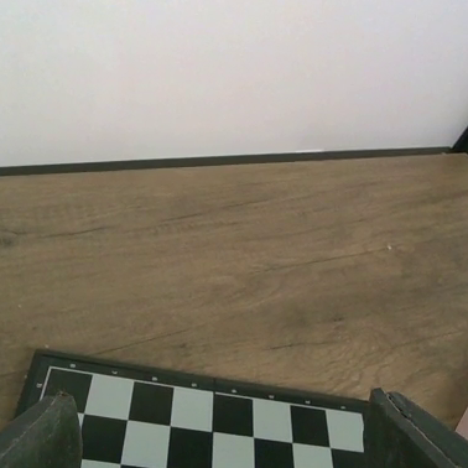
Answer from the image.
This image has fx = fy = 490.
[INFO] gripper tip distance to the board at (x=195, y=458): 279 millimetres
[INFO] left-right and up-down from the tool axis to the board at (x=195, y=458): left by 19 millimetres / down by 213 millimetres
